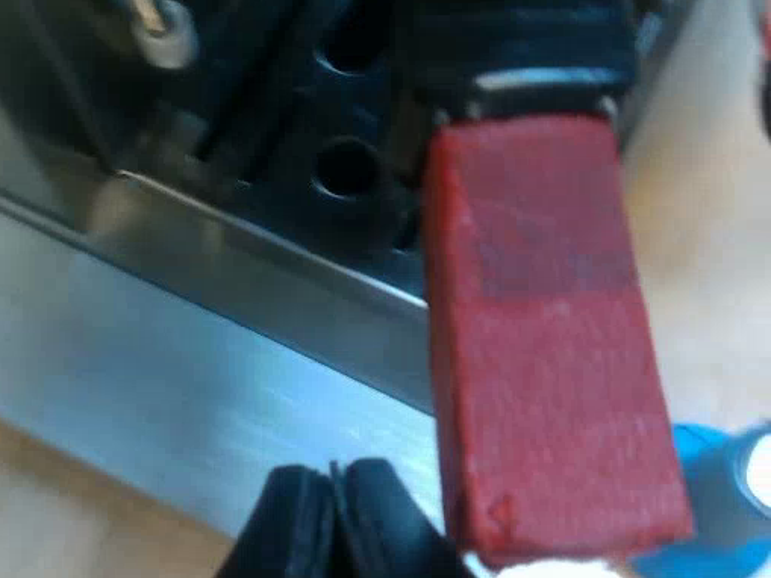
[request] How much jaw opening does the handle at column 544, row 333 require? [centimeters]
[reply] About 2.1 centimeters.
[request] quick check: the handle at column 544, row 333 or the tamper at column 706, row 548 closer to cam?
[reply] The handle.
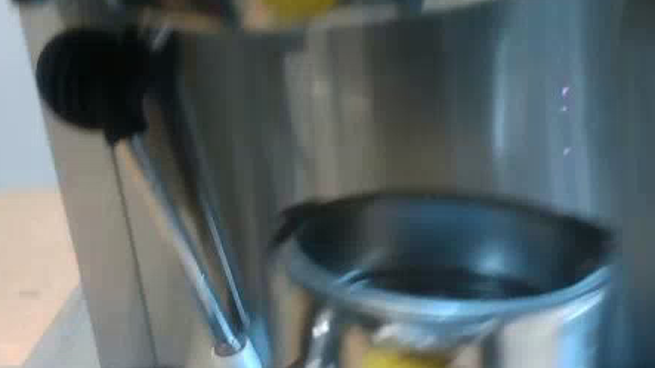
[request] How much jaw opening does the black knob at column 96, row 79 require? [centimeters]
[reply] About 2.8 centimeters.
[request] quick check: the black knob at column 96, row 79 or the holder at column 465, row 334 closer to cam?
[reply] The holder.
